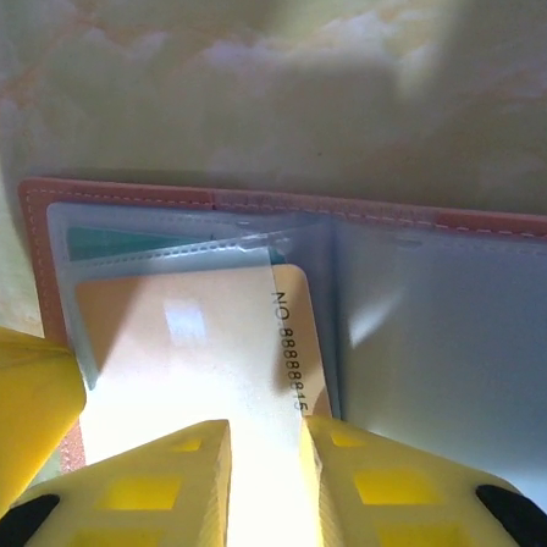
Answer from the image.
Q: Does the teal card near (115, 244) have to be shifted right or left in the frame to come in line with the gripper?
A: right
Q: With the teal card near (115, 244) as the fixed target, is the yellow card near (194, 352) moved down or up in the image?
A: up
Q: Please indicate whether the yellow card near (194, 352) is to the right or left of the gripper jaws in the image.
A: left
